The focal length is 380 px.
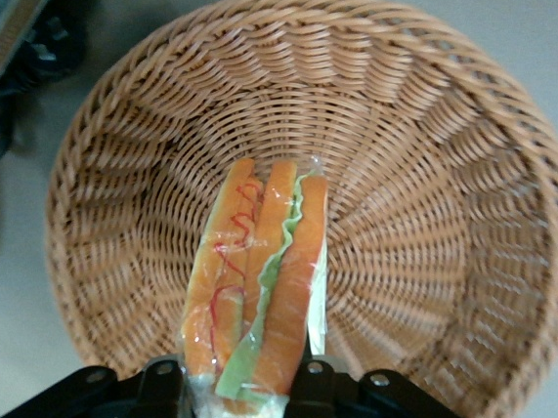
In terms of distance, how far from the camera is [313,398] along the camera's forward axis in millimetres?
99

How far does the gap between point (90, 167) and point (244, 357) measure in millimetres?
151

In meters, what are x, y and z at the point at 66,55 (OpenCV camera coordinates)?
(-0.126, -0.092, 0.228)

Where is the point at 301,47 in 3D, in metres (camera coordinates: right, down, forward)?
(0.012, -0.083, 0.196)

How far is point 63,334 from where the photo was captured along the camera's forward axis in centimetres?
30.3

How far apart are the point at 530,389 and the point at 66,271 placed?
271 mm

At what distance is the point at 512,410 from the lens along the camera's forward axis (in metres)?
0.20

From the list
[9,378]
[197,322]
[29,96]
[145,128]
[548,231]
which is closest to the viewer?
[197,322]

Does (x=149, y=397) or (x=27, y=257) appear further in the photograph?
(x=27, y=257)

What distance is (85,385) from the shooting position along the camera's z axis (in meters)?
0.11

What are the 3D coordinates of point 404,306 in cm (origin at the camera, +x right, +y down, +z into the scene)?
(8.2, 6.4, 24.5)

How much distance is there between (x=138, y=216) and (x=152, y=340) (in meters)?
0.09

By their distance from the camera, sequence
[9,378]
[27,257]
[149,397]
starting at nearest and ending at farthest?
[149,397], [27,257], [9,378]

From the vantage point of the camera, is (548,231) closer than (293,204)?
No

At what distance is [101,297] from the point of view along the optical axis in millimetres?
244

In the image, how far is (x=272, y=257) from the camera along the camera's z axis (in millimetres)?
144

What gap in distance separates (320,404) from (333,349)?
0.581ft

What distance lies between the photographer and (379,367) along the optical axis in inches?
10.24

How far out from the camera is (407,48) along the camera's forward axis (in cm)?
17.2

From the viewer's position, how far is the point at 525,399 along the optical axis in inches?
7.96

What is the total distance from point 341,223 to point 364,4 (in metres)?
0.12

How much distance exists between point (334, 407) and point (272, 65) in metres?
0.17

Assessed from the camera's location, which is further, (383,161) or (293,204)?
(383,161)
